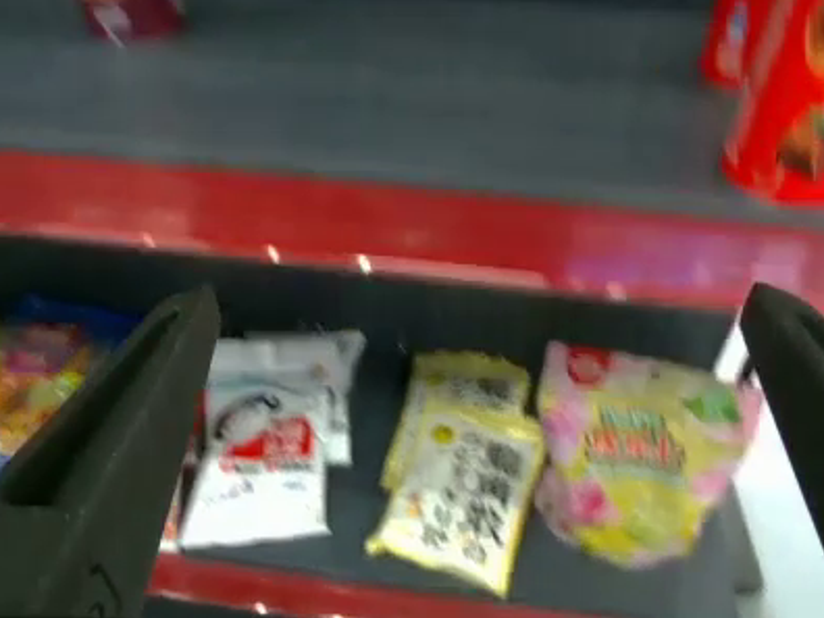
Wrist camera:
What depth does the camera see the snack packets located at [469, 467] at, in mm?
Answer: 687mm
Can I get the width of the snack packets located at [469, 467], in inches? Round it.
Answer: 5in
